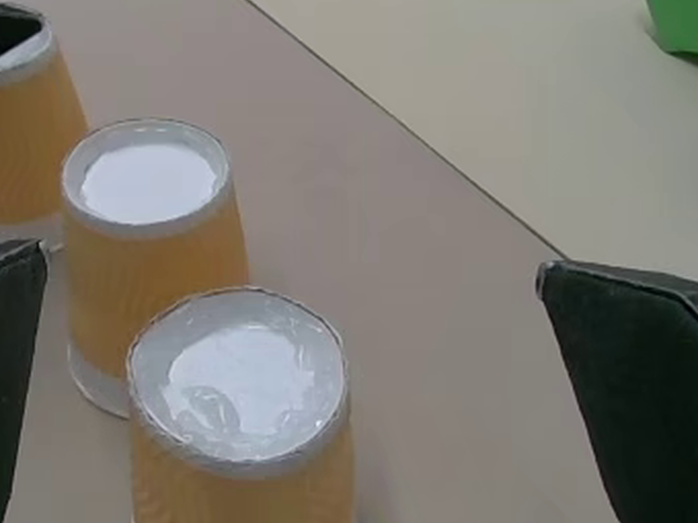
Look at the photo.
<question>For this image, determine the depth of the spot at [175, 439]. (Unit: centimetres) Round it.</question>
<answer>Around 18 centimetres.</answer>
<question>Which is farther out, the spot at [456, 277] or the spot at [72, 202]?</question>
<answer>The farther one is the spot at [456, 277].</answer>
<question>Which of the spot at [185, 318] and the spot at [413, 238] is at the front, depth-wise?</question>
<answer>The spot at [185, 318] is the nearer one.</answer>
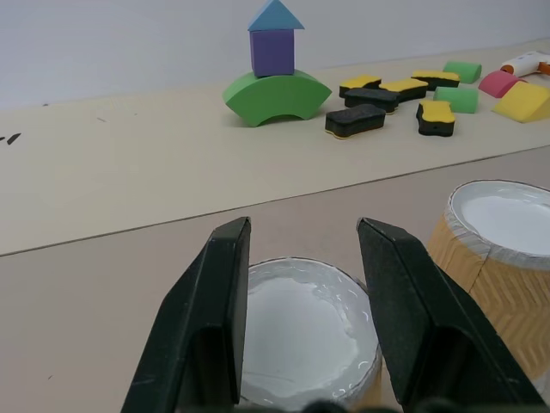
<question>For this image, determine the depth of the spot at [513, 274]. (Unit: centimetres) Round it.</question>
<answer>Around 13 centimetres.</answer>
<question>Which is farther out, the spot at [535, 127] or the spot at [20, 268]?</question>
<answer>The farther one is the spot at [535, 127].</answer>
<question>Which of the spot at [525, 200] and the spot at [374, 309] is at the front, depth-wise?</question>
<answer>The spot at [374, 309] is the nearer one.</answer>
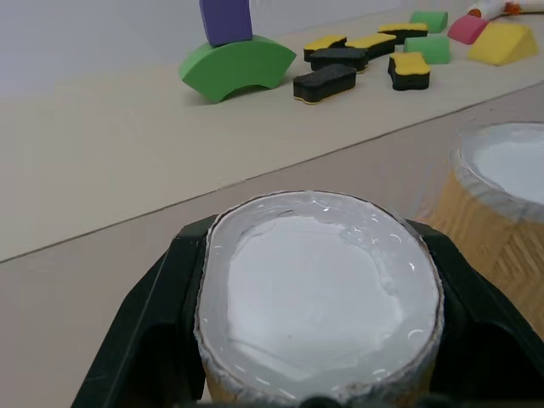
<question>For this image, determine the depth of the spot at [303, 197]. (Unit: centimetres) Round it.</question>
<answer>Around 8 centimetres.</answer>
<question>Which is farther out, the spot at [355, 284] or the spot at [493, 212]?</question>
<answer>The farther one is the spot at [493, 212].</answer>
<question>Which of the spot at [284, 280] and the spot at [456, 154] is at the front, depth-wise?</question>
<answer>The spot at [284, 280] is the nearer one.</answer>
